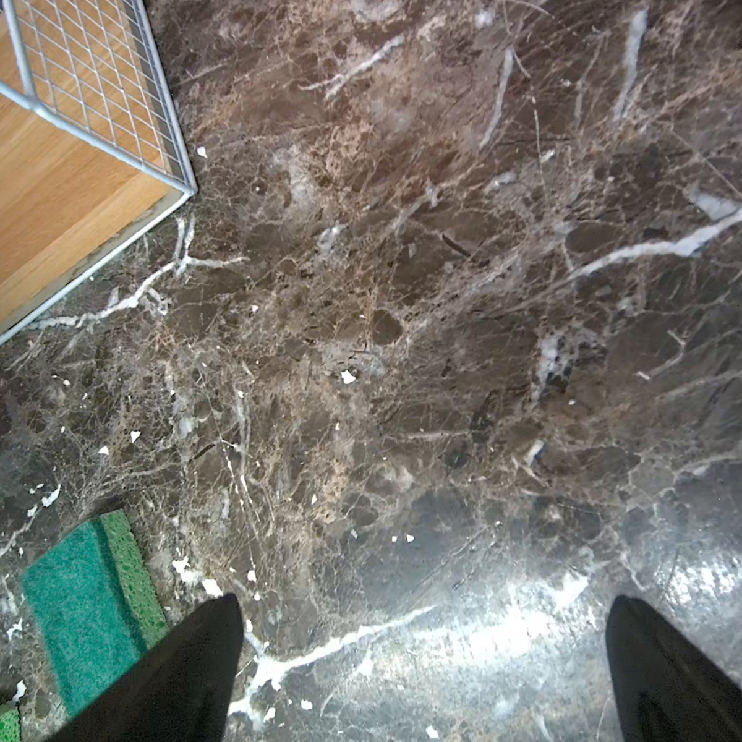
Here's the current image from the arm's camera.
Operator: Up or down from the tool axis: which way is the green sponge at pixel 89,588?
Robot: Shift down.
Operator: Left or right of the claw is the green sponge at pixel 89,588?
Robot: left
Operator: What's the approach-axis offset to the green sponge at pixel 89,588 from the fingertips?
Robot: Something like 3.9 in.
